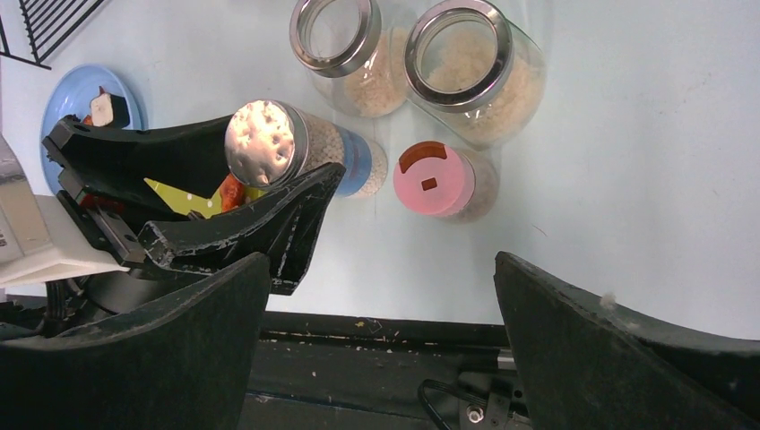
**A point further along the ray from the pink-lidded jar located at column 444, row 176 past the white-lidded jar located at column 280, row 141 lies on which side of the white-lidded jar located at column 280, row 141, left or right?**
Left.

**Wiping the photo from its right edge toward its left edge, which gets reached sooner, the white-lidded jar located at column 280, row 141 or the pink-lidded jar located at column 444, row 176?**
The pink-lidded jar.

